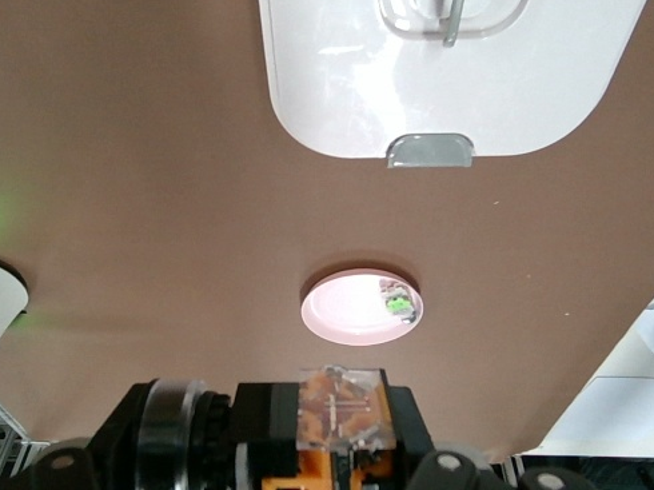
lens-to-spot at pixel <491, 487> distance: 11 cm
camera range to the switch at <339, 443>: 12 cm
depth of the spot at pixel <566, 395>: 104 cm
lens-to-spot at pixel <627, 71> distance: 52 cm
farther item, the spot at pixel <247, 282> vs the spot at pixel <594, 200>: the spot at pixel <247, 282>
camera-nearest of the spot at pixel <312, 16> and the spot at pixel <506, 406>: the spot at pixel <312, 16>
